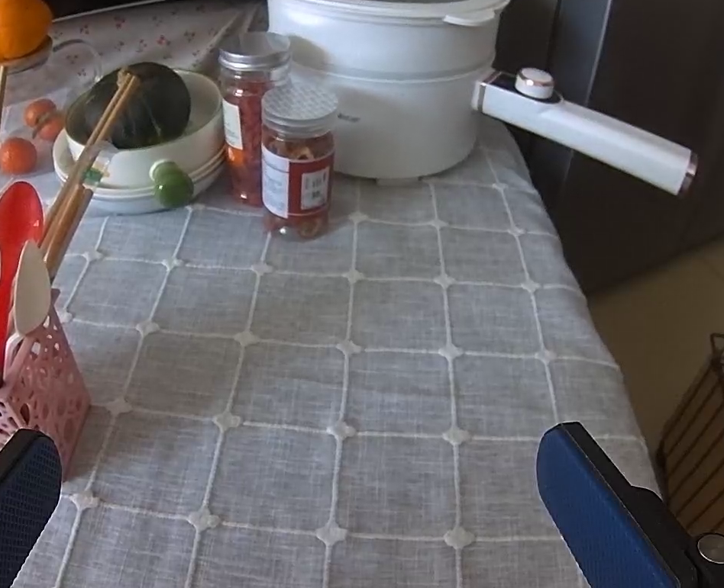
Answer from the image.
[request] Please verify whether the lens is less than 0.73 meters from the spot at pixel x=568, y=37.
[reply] yes
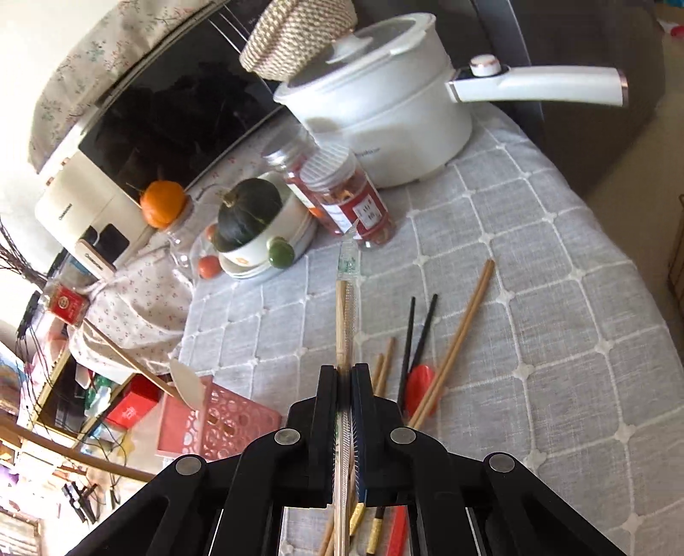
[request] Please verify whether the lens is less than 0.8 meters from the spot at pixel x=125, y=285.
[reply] yes
